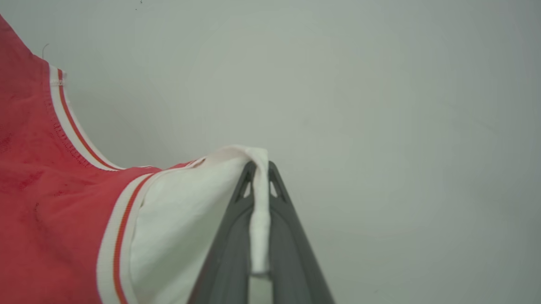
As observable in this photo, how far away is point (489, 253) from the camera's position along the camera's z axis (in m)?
0.397

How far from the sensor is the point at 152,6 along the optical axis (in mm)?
378

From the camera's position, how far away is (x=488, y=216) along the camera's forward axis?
0.379 meters

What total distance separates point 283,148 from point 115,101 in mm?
350

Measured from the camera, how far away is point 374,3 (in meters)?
0.317

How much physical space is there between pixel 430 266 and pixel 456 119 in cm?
27.7

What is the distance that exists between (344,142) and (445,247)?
26.3 centimetres

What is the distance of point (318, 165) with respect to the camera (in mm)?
407

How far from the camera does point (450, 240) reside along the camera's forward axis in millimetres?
401

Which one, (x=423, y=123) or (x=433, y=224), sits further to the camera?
(x=433, y=224)

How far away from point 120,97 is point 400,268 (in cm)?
63.5

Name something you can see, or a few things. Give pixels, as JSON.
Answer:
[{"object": "garment", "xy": [29, 212]}]

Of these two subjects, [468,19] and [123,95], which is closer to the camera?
[468,19]

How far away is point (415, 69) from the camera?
1.055 ft

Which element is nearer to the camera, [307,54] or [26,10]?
[307,54]

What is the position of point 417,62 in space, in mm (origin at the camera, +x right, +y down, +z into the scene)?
(201, -123, 319)

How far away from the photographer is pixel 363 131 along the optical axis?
1.235 ft

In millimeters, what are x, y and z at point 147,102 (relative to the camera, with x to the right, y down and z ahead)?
(-238, -96, 430)
